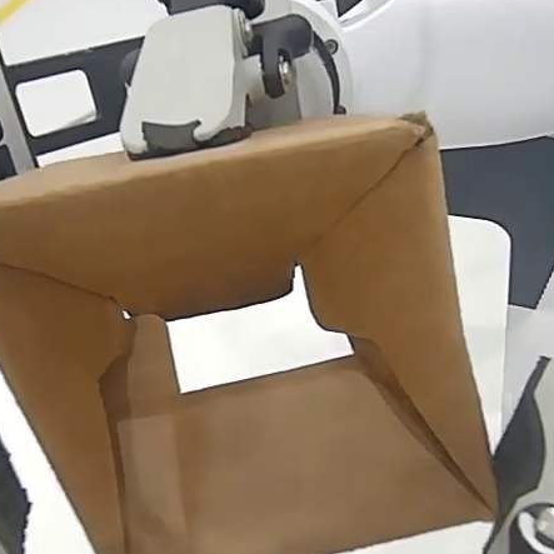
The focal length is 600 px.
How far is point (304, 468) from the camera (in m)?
0.12
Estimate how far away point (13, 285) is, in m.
0.10
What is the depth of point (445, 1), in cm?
25.6
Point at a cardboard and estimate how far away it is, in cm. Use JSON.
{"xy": [73, 261], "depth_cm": 9.8}
